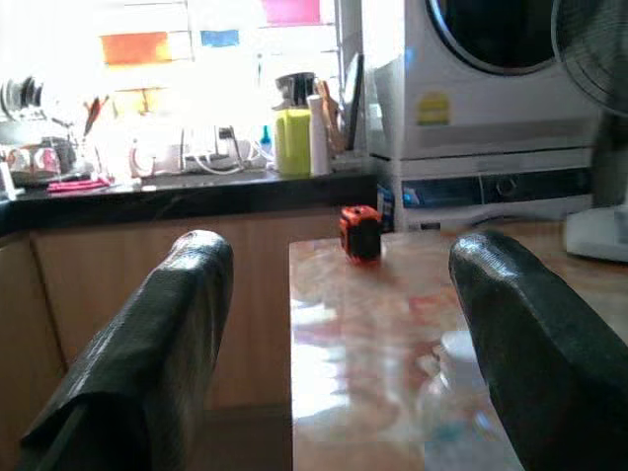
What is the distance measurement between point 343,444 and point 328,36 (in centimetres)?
131.5

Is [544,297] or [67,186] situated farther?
[67,186]

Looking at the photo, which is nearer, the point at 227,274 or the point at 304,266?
the point at 227,274

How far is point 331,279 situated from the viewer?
0.632 metres

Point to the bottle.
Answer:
(463, 395)

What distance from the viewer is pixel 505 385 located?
7.7cm

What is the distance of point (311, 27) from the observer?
4.343 ft

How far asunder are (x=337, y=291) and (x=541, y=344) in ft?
1.732

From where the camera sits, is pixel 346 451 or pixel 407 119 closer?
pixel 346 451

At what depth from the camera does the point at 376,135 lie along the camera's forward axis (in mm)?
1122

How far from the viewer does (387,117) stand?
3.392 ft

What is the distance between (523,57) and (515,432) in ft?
3.331

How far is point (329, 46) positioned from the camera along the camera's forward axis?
4.390 ft

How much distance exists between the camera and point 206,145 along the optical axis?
1.406m

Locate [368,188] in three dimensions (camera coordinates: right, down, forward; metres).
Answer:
(0.155, -0.134, 1.134)

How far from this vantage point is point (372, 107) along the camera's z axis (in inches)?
44.60

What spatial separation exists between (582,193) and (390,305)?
744 mm

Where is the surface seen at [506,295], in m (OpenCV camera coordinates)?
(0.037, 0.012, 0.077)
